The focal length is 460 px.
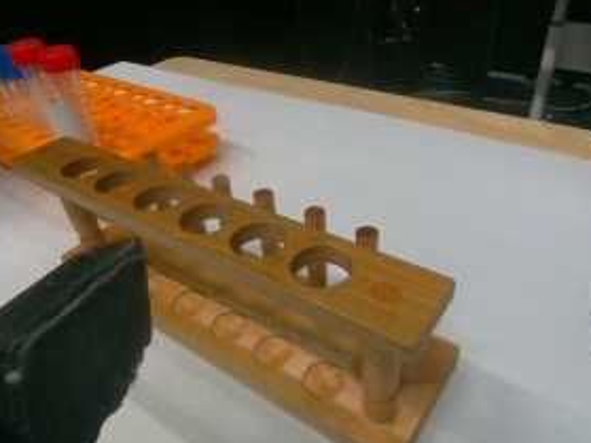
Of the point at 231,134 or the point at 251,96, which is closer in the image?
the point at 231,134

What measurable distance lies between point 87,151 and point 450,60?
1.871m

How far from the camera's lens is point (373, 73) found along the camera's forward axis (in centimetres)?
170.5

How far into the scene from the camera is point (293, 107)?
0.493m

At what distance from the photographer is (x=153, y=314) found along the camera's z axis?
0.252 m

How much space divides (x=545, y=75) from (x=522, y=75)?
53.6cm

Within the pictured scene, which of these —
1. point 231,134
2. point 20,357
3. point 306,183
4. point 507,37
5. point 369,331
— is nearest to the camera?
point 20,357

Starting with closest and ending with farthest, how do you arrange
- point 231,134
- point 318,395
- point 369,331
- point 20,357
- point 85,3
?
point 20,357
point 369,331
point 318,395
point 231,134
point 85,3

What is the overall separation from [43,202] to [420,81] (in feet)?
6.352

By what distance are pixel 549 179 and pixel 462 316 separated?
0.543 feet

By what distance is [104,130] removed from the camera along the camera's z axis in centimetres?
37.5

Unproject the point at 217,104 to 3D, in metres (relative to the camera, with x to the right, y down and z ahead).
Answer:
(-0.085, -0.127, 0.512)

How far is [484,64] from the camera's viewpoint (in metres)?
1.563

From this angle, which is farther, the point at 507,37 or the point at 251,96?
the point at 507,37

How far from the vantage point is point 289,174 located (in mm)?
385

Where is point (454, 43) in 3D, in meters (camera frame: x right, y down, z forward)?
(0.635, -0.709, 1.804)

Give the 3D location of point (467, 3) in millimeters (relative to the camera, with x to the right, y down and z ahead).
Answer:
(627, -795, 1648)

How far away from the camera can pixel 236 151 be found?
1.391 ft

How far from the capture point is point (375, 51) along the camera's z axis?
1671mm

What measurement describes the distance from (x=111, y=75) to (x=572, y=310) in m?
0.596

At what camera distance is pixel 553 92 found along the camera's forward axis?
5.995ft

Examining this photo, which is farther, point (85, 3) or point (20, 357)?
point (85, 3)

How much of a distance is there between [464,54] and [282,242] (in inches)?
69.73
